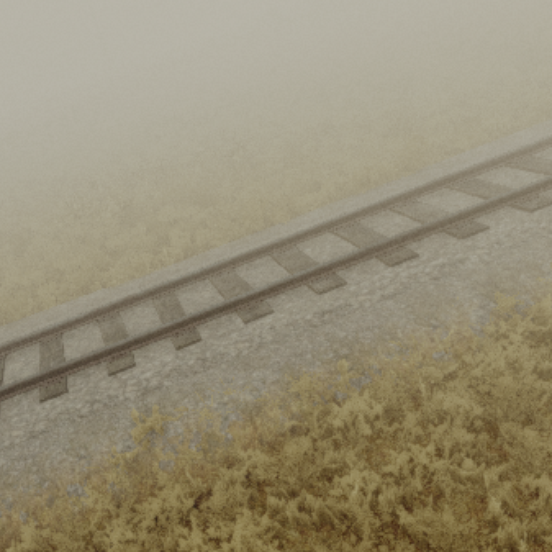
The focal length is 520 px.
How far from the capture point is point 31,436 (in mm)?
6664

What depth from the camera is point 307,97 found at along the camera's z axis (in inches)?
963

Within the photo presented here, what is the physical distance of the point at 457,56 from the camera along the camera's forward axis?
24.0 meters

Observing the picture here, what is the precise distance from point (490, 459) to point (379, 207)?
229 inches

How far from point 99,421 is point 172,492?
1777mm

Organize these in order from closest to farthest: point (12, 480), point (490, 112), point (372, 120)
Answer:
1. point (12, 480)
2. point (490, 112)
3. point (372, 120)

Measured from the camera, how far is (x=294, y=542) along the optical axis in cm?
517

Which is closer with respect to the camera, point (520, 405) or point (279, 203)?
point (520, 405)

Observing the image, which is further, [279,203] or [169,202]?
[169,202]

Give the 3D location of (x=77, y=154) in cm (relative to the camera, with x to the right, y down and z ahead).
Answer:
(-1040, -619, 2750)

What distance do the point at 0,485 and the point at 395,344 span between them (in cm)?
551

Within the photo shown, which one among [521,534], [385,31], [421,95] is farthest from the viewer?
[385,31]

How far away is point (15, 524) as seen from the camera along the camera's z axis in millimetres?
5603

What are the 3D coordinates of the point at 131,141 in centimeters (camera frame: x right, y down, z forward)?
(-723, -646, 2657)

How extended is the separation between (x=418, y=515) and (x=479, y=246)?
4959mm

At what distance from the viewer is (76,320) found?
8.94 m

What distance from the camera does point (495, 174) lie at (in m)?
11.1

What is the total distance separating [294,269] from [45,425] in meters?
4.78

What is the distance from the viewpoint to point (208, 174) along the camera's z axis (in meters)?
17.6

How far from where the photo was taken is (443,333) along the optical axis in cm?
738

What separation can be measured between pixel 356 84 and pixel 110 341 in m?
19.4

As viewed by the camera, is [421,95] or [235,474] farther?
[421,95]
